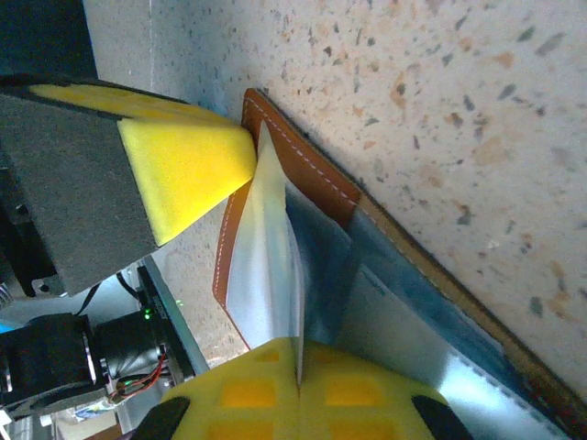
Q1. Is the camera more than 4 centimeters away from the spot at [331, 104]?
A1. Yes.

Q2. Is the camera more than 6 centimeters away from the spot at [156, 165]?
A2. Yes.

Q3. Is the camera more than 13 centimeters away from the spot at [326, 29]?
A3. No.

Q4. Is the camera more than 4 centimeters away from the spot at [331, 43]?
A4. Yes.

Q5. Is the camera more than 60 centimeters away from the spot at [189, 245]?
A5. No.

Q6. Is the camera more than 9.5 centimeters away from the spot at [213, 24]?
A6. Yes.

